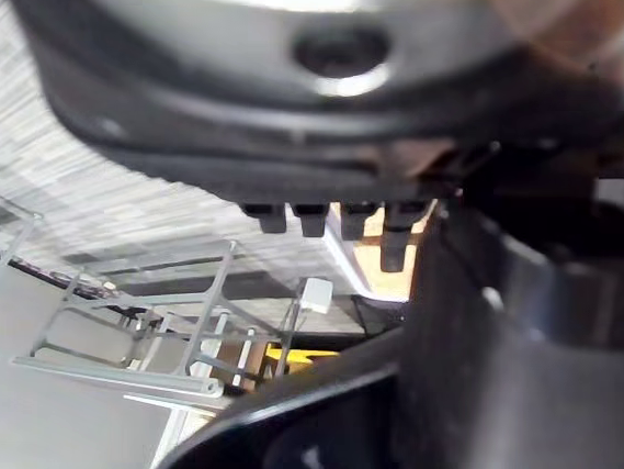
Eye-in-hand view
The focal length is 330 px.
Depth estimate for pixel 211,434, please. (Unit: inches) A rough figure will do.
The depth is 3 inches.

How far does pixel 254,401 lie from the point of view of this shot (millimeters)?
Depth: 81 millimeters.

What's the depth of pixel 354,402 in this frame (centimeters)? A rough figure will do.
Roughly 8 centimeters from the viewpoint.

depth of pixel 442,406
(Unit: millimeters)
58 millimeters or so.

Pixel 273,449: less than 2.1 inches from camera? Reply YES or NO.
NO

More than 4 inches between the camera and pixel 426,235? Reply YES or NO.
NO

